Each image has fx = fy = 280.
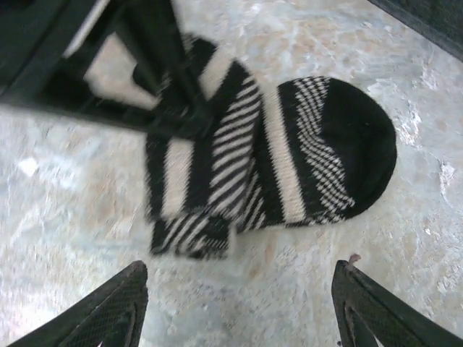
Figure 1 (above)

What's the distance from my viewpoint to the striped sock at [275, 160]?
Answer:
14.8 centimeters
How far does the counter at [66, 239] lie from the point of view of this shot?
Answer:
14.6 centimeters
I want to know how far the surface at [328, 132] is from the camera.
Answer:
15.8 centimeters
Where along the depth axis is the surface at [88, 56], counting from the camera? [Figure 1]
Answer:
7.4 centimeters
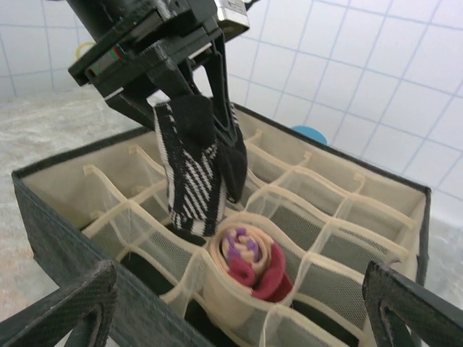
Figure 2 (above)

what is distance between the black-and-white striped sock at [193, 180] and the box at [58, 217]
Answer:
10.9 centimeters
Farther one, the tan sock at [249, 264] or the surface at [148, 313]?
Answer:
The tan sock at [249, 264]
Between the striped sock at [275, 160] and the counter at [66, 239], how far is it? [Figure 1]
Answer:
11.7 centimeters
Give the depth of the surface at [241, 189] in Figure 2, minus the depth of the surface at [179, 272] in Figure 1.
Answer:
6.5 centimeters
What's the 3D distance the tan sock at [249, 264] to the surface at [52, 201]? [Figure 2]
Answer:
19.4 centimeters
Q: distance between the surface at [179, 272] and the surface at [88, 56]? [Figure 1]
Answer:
10.7 centimeters
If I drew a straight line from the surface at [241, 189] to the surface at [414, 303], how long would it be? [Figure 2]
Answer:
14.8 centimeters
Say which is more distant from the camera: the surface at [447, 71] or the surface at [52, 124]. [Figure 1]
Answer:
The surface at [447, 71]
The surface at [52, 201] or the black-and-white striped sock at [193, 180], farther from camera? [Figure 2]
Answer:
The surface at [52, 201]
